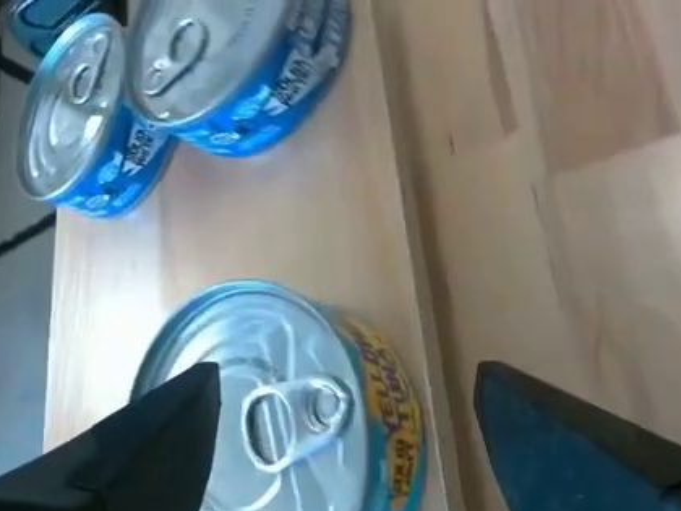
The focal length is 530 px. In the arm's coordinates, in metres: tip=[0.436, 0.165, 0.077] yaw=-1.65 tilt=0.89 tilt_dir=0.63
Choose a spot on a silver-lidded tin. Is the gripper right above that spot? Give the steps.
Silver-lidded tin: at (289, 438)
Spot straight below the gripper: (372, 391)
Error right in the image ≈ -0.020 m
Error up in the image ≈ -0.010 m
Image right, in the arm's axes = (cos(yaw), sin(yaw)) = (cos(-1.65), sin(-1.65)) = (-0.079, -0.997)
Image up, in the arm's axes = (-sin(yaw), cos(yaw)) = (0.997, -0.079)
Move = error right × image right + error up × image up = -0.020 × (-0.079, -0.997) + (-0.010) × (0.997, -0.079) = (-0.008, 0.021) m
Goal = tip + move = (0.436, 0.165) + (-0.008, 0.021) = (0.428, 0.186) m
Length of the move = √((-0.008)² + 0.021²) = 0.022 m
Lined up (within 0.02 m)? 0.022 ≥ 0.02, so no
